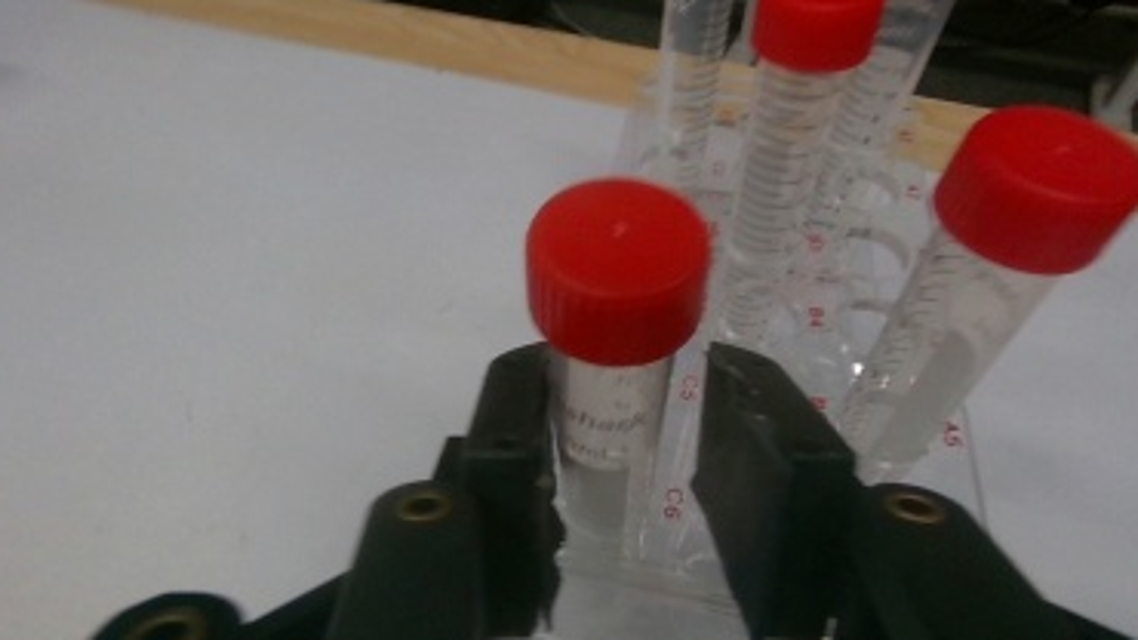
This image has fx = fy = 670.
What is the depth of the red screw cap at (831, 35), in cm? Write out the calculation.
Physical size ≈ 2.0 cm
Opposite edges: (755, 35), (875, 35)
Apparent size = 875 - 755 = 120 px
Depth = focal length × physical size / apparent size = 670 × 2.0 / 120 = 11.2 cm
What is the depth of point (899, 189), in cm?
16.6
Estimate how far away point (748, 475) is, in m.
0.080
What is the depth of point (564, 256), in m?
0.058
